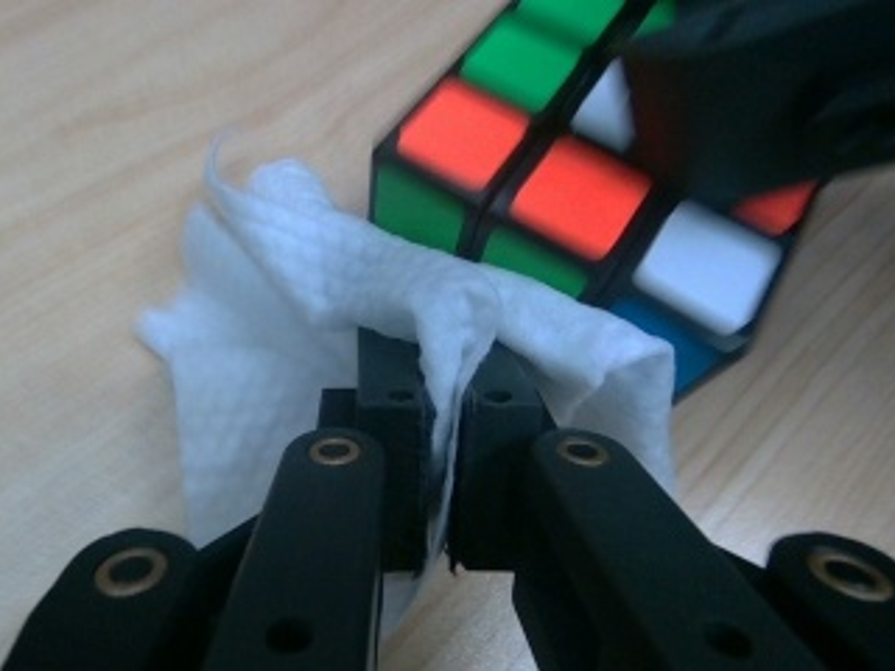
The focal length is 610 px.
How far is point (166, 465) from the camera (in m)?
0.115
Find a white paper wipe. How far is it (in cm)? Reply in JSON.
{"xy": [303, 275], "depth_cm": 10.2}
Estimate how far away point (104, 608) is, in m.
0.052
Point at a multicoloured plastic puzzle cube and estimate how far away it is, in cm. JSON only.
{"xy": [513, 185], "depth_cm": 8.3}
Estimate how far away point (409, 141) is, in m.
0.085
